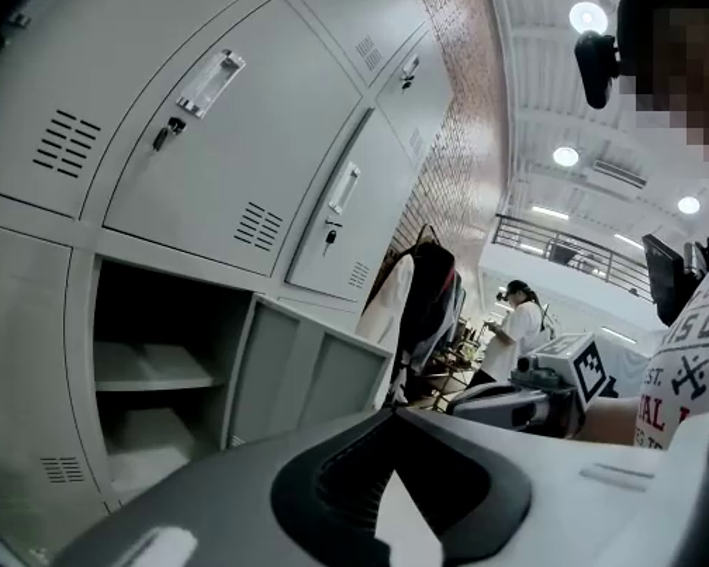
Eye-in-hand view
how far is the open door at (310, 376) from the surface at (542, 239) in real life
(1) 21.709 m
(2) 2.964 m
(3) 5.756 m
(4) 11.178 m
3
What's nearer the camera in this picture, the surface at (222, 148) or the open door at (310, 376)?
(1) the open door at (310, 376)
(2) the surface at (222, 148)
2
Is it the surface at (542, 239) or the surface at (228, 163) that's farther from the camera?
(1) the surface at (542, 239)
(2) the surface at (228, 163)
1
Find the depth of the surface at (450, 228).
(1) 4.447 m
(2) 2.248 m
(3) 1.136 m
2
Find the distance between the surface at (245, 327) and the camera.
(1) 0.159 m
(2) 0.240 m
(3) 0.362 m
(4) 0.106 m
3
How far is the surface at (287, 144) from where the picture was taken?
(1) 0.325 m
(2) 0.483 m
1
